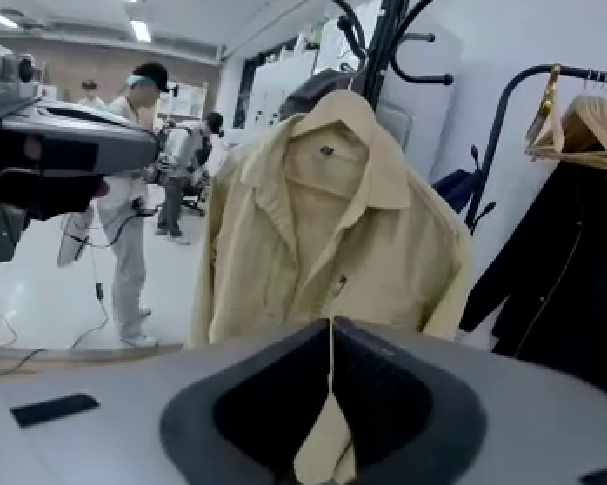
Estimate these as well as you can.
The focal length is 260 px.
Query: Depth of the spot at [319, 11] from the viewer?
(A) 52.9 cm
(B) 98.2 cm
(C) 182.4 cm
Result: C
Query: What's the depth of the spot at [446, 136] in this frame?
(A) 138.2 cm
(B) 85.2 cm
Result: B
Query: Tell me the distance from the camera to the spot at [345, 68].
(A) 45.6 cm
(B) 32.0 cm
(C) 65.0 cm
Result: A
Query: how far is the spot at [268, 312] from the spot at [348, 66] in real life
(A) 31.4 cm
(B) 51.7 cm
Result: B
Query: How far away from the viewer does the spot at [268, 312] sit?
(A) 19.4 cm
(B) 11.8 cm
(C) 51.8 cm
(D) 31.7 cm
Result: C
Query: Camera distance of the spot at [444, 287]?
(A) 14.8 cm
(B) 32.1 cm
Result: B
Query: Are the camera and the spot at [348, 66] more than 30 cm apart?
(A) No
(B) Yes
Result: B
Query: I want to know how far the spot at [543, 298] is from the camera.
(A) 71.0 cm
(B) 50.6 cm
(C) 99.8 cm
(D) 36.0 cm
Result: B
